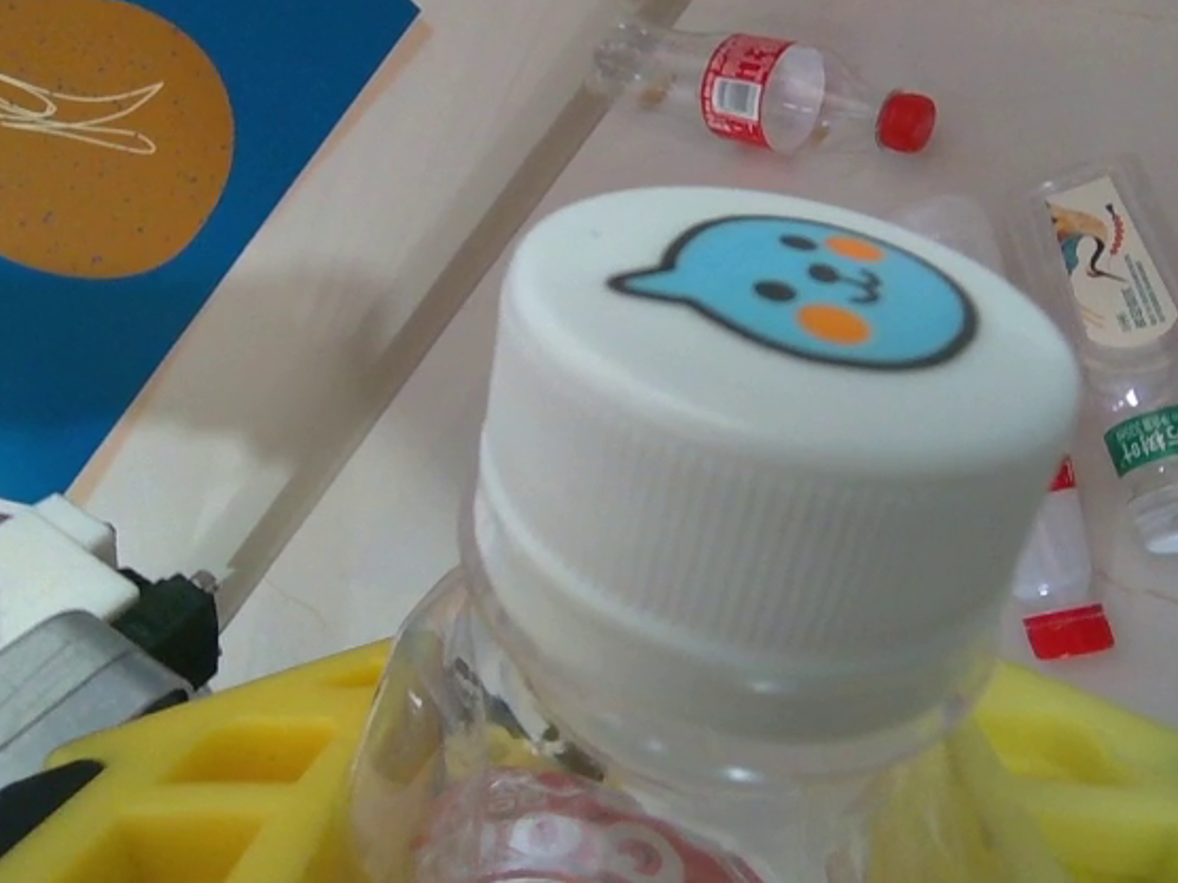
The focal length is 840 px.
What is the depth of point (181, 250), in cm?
52.1
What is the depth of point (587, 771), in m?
0.064
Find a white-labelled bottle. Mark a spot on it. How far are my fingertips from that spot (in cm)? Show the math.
Where the fingertips would meet: at (641, 672), depth ≈ 9.4 cm
White-labelled bottle: at (787, 98), depth ≈ 47.0 cm
Ahead = object depth - fingertip depth = 47.0 - 9.4 = 37.6 cm
Right of the fingertips ≈ 8.8 cm
Down from the fingertips ≈ -19.0 cm
Total distance = √(ahead² + right² + down²) = √(37.6² + 8.8² + (-19.0)²) = 43.0 cm
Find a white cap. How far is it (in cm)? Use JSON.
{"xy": [776, 428], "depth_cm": 5.2}
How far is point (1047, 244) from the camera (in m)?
0.362
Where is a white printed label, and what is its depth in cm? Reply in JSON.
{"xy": [1126, 305], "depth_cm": 32.6}
